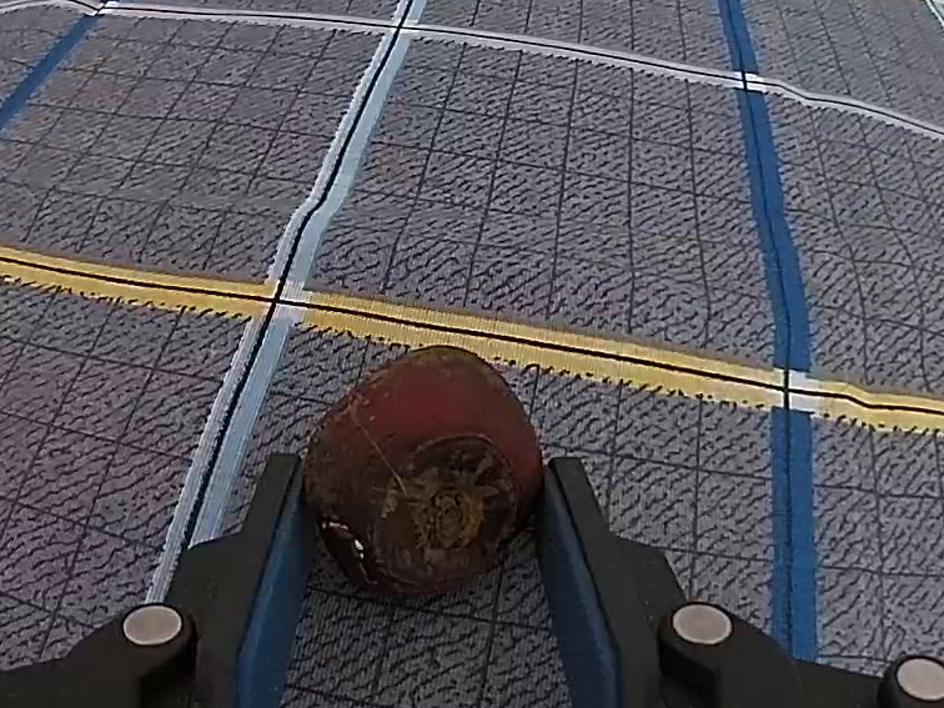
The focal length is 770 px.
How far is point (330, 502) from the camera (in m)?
0.10
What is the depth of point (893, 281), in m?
0.16
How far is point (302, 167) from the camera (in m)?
0.18
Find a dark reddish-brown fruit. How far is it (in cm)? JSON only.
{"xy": [427, 460], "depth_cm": 10.2}
